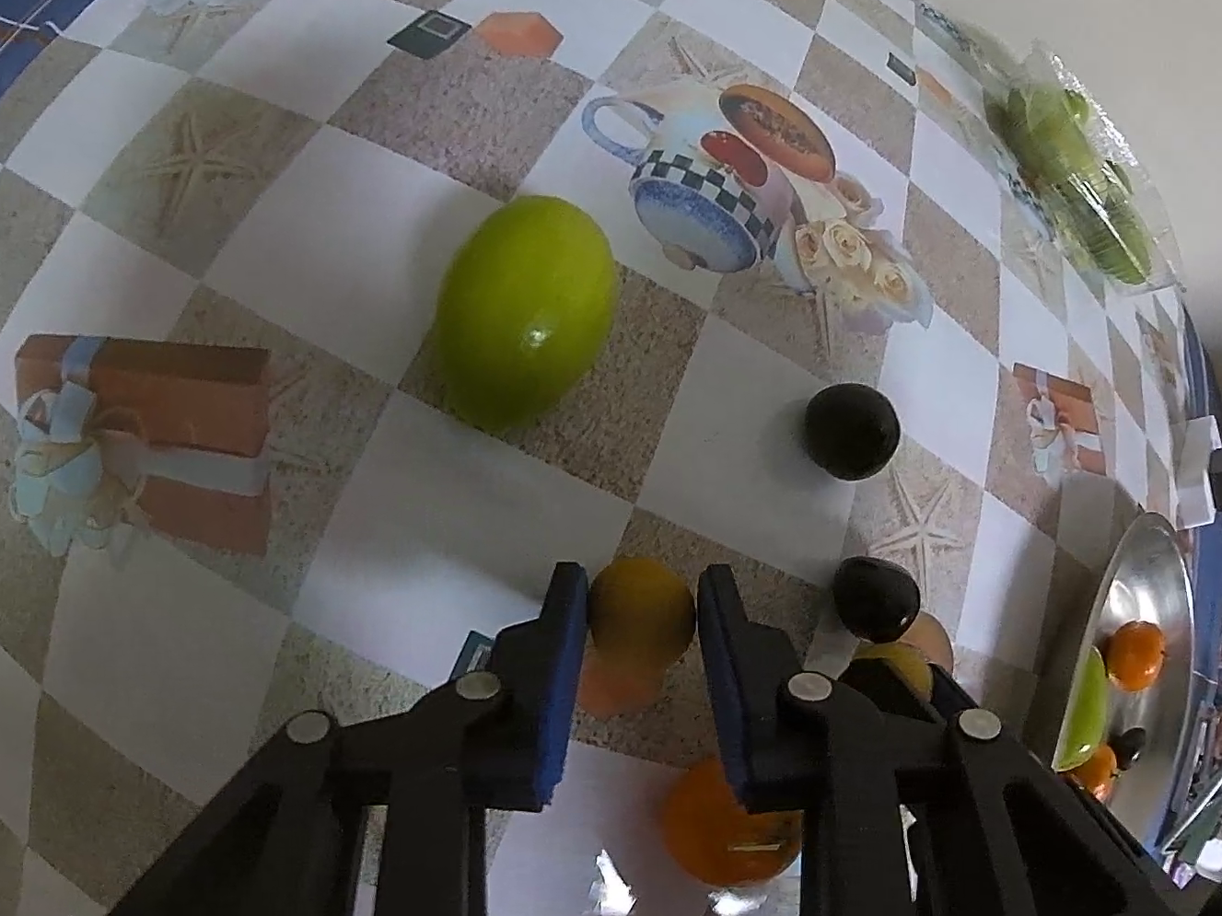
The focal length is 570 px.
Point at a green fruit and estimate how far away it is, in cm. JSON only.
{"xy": [527, 303], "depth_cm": 11.1}
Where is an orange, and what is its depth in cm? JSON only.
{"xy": [721, 843], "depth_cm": 10.2}
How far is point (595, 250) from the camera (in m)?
0.120
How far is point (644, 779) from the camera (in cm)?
12.8
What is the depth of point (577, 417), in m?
0.144
